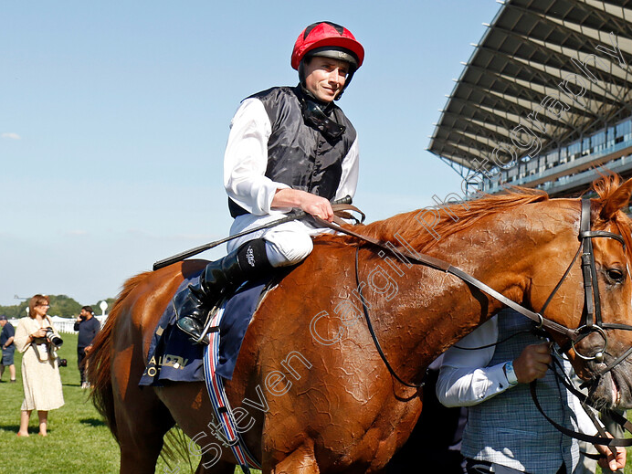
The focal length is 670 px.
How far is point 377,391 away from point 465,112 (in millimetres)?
36478

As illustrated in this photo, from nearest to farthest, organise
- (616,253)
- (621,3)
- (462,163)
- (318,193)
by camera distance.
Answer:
(616,253) < (318,193) < (621,3) < (462,163)

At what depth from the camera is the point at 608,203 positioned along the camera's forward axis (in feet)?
7.51

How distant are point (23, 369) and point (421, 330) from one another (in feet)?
28.7

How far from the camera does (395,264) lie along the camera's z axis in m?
2.51

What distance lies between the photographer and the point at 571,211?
2343 millimetres

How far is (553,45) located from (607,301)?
30.3 metres

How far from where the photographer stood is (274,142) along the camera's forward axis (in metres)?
2.95

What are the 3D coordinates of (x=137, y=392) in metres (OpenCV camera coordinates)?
(-0.92, 0.80, 3.48)

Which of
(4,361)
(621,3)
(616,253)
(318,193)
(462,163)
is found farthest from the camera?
(462,163)

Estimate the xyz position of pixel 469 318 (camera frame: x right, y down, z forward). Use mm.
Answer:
(550, 290, 2390)

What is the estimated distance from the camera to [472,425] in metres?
2.77

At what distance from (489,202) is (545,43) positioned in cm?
3002

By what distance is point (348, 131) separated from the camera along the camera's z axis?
324 cm

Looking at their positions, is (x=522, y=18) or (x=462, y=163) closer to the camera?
(x=522, y=18)

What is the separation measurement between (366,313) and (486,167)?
149 cm

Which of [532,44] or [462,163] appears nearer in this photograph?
[532,44]

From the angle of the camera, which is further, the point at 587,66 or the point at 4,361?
the point at 587,66

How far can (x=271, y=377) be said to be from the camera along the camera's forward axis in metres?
2.47

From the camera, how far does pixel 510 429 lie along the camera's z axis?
2672 millimetres

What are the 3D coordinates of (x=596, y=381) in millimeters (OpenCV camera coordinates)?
(930, 478, 2211)

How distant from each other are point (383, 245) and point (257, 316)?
1.86ft

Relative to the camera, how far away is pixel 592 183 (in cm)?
250
